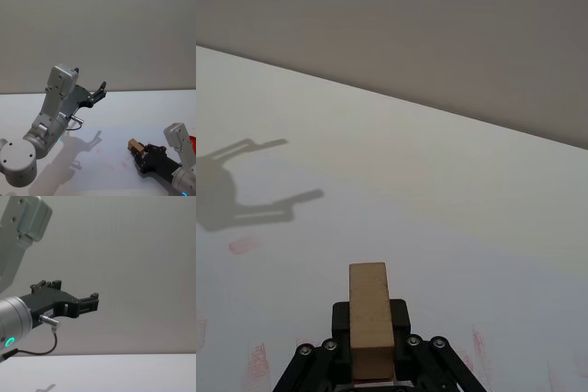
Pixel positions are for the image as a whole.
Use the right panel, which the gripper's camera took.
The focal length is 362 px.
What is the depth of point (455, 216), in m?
0.26
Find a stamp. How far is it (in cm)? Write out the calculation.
Location: (369, 317)
Endpoints: (349, 324), (393, 321)
Span in the image = sqrt((393 - 349)**2 + (324 - 321)**2) = 44 px
Real span ~ 1.8 cm
Depth = focal length * real span / span in the image = 362 * 1.8 / 44 = 14.8 cm
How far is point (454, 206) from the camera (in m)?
0.26
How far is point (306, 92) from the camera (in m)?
0.40
